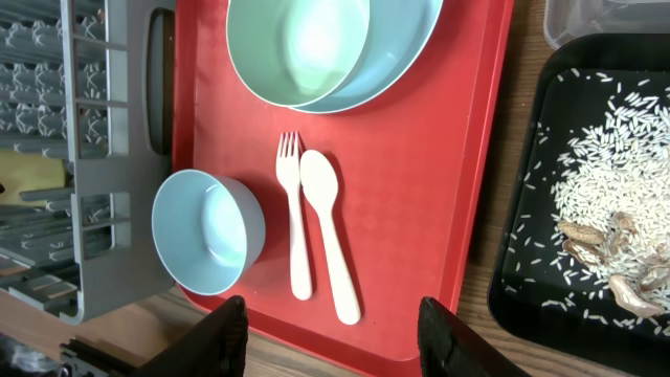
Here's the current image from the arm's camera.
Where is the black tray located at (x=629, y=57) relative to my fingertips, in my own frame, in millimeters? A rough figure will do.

right by 174, up by 59, forward by 141

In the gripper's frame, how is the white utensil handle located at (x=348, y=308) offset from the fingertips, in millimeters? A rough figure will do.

right by 14, down by 151, forward by 158

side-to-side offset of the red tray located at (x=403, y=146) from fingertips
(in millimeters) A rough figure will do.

right by 56

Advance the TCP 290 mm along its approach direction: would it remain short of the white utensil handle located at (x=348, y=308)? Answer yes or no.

no

